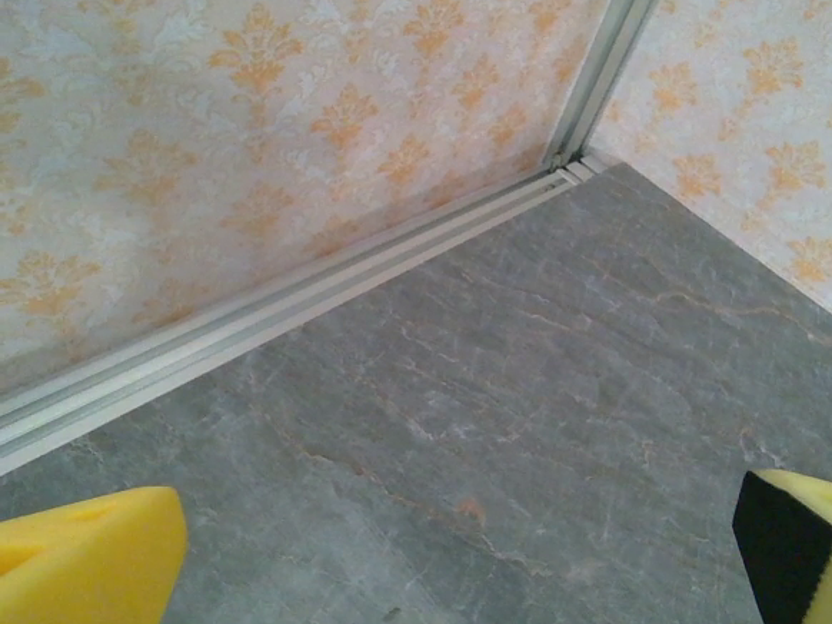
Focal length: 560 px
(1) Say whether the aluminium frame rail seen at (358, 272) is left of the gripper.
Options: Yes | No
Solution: Yes
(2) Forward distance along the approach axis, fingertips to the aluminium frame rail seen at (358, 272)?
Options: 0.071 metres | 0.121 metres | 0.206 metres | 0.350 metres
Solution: 0.350 metres
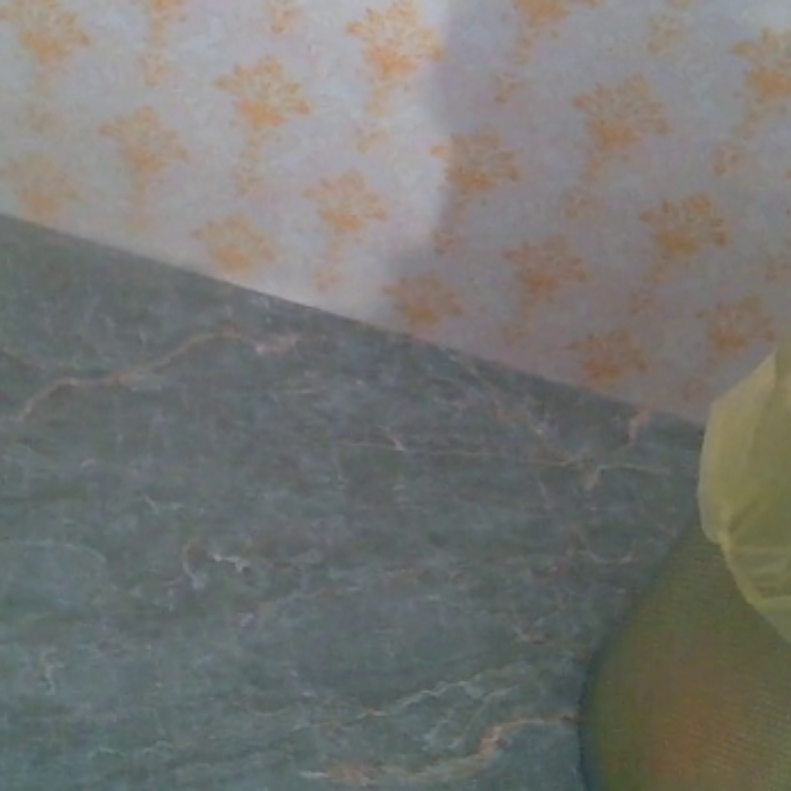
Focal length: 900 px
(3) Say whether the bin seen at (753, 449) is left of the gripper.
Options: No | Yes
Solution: No
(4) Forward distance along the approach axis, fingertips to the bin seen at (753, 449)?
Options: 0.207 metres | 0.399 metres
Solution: 0.207 metres
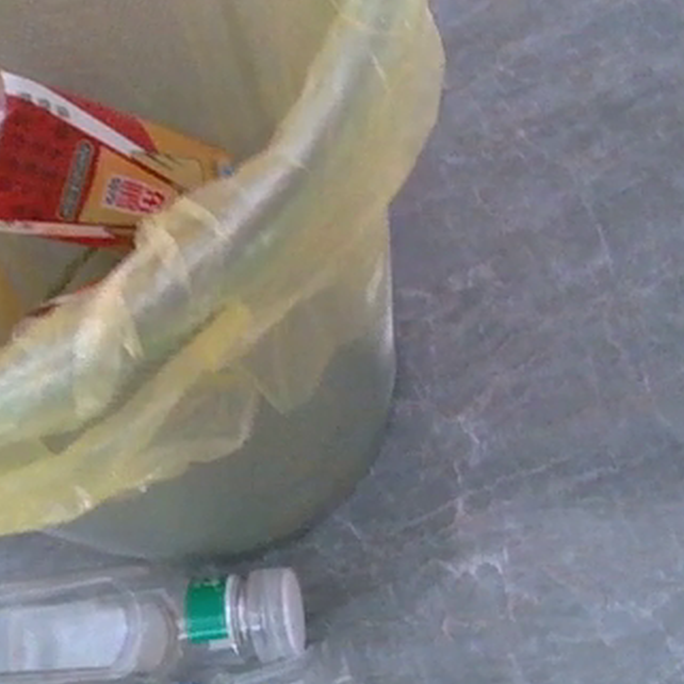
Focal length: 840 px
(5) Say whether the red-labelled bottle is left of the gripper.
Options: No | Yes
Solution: Yes
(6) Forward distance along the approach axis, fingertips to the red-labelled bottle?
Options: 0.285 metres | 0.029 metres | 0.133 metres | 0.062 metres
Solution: 0.285 metres
